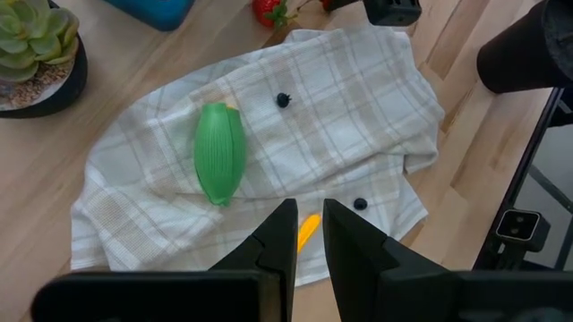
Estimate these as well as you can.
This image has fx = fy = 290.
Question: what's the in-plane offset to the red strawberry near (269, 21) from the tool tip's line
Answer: Translate 3.2 cm to the left and 9.5 cm up.

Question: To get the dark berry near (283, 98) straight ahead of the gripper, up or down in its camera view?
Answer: Up from the camera's view.

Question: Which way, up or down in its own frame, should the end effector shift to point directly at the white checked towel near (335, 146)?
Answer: To aim directly at the white checked towel near (335, 146), the end effector must shift, in its own frame, down.

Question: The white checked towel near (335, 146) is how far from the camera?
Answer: Around 33.0 cm.

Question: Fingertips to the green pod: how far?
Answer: That's about 15.4 cm.

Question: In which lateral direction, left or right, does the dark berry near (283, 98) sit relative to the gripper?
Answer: From what I can see, left.

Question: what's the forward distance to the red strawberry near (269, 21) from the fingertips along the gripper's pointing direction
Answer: Approx. 26.4 cm.

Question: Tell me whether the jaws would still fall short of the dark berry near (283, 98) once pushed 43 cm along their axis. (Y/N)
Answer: N

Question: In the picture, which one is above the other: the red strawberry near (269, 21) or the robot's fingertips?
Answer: The red strawberry near (269, 21) appears above the robot's fingertips in the picture.

